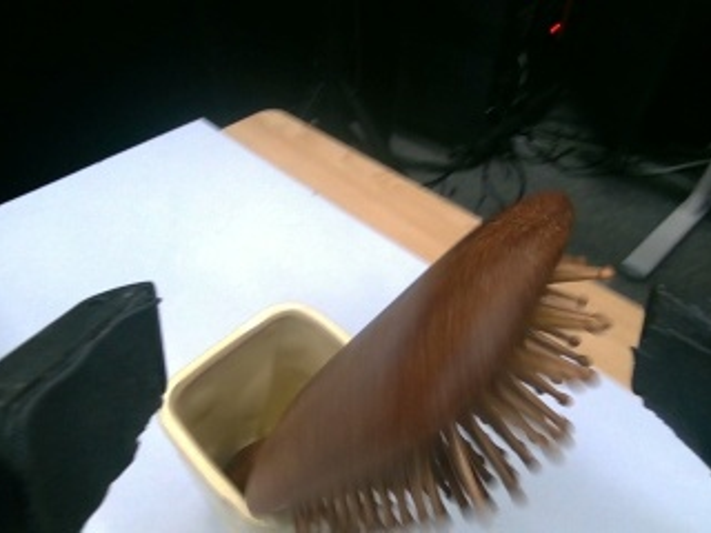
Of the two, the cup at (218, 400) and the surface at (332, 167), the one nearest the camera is the cup at (218, 400).
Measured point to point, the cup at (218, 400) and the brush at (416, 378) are 0.163 m apart.
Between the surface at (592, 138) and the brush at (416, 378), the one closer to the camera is the brush at (416, 378).
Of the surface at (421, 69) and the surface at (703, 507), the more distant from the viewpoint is the surface at (421, 69).
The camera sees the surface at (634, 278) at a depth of 1.311 m.
